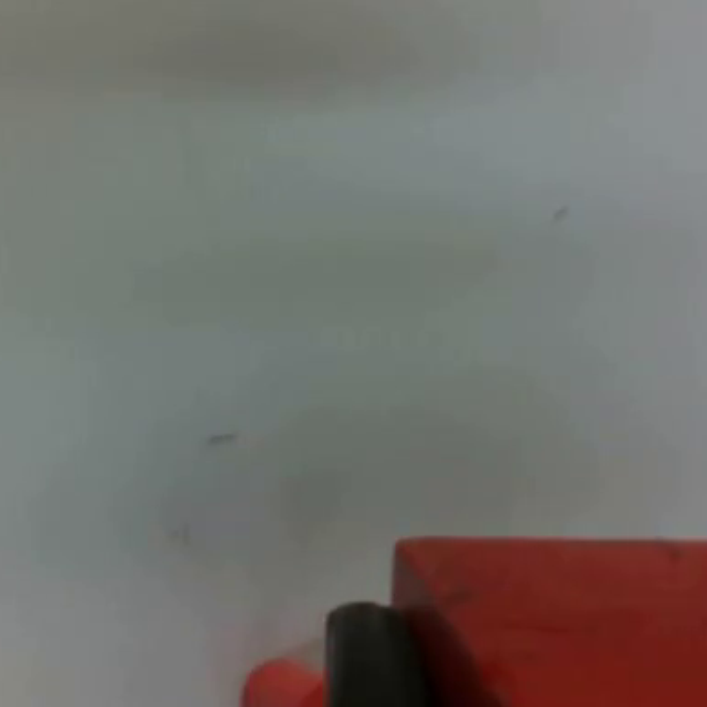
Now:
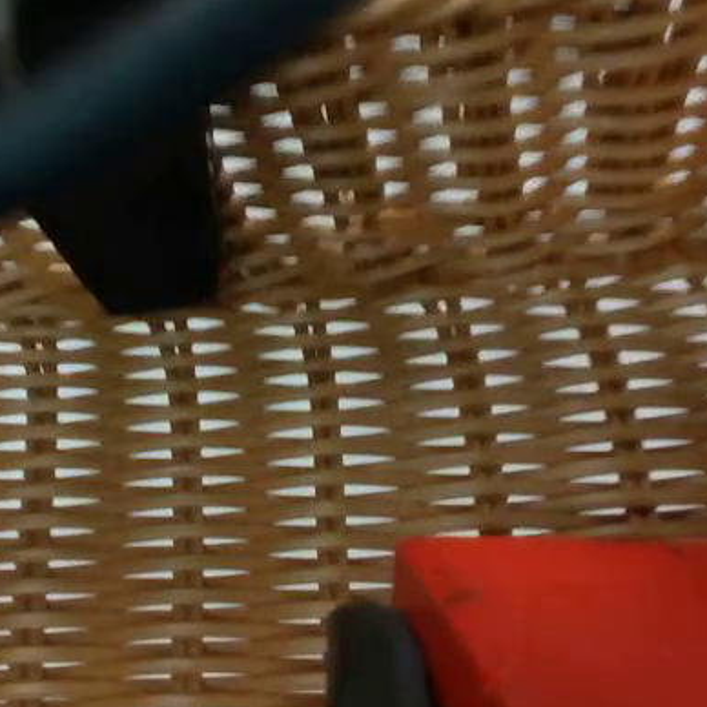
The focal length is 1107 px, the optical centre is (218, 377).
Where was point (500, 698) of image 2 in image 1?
on the gripper
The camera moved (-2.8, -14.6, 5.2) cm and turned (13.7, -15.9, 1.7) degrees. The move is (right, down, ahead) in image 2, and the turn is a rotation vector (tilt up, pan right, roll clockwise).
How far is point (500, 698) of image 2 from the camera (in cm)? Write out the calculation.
In image 1: it moves with the camera, so can't triangulate
Depth ≈ 8.7 cm
